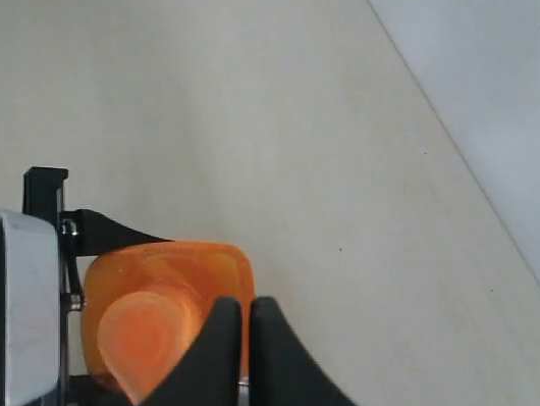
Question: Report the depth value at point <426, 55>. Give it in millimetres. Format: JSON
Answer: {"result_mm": 609}

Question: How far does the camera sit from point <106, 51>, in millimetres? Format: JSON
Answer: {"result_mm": 617}

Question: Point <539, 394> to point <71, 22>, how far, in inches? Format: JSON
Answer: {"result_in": 25.9}

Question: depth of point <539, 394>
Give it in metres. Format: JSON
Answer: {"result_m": 0.460}

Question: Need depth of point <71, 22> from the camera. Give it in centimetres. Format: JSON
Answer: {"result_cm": 63.6}

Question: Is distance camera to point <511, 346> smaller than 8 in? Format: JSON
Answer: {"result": false}

